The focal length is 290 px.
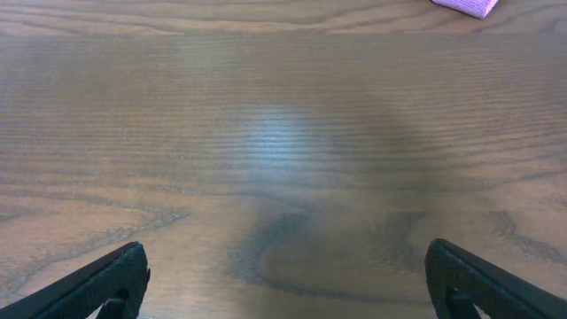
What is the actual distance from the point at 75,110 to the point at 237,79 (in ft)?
0.439

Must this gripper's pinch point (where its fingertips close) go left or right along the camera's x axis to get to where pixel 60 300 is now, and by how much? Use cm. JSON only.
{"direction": "left", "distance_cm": 5.0}

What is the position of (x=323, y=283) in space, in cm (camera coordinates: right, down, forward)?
(2.5, 7.4, 17.0)

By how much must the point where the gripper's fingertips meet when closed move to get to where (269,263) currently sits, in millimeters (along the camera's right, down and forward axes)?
(-7, 29, 80)

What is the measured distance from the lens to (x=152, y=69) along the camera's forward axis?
0.253 m

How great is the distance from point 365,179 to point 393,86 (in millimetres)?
94

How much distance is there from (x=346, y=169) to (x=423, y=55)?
0.143 m

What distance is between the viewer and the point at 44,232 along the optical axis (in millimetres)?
184

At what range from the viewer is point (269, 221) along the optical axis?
0.188m

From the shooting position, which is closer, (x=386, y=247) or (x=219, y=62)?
(x=386, y=247)

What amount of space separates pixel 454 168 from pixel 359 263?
0.101m

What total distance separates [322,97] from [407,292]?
15.2cm

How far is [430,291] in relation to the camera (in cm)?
9.1

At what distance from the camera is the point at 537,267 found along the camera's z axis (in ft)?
0.572

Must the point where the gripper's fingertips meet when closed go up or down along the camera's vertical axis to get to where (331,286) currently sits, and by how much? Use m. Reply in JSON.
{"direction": "down", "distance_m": 0.041}

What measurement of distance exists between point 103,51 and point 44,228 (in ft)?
0.539

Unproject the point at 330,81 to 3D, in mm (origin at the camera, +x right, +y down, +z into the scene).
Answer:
(42, -65, 246)

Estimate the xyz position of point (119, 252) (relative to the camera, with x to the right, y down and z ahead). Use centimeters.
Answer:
(-4.9, 2.9, 8.6)

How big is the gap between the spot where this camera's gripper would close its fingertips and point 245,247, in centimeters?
9.0

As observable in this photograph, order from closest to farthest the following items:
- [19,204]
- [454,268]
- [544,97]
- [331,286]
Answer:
[454,268], [331,286], [19,204], [544,97]

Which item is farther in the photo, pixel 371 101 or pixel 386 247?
pixel 371 101

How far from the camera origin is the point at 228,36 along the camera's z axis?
0.896 feet

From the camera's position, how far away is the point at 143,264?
0.098 m

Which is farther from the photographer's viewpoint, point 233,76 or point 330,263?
point 233,76

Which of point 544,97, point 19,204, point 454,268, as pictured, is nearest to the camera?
point 454,268

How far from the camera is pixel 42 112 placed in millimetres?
231

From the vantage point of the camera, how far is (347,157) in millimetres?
210
